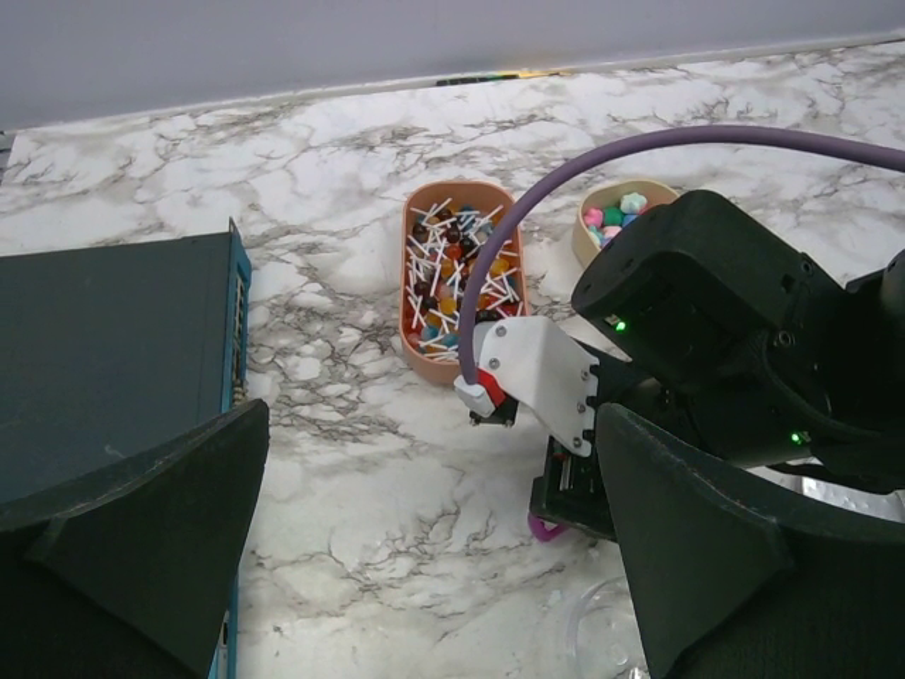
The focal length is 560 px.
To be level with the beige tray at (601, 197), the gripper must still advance 35.7 centimeters.
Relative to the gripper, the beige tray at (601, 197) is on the right.
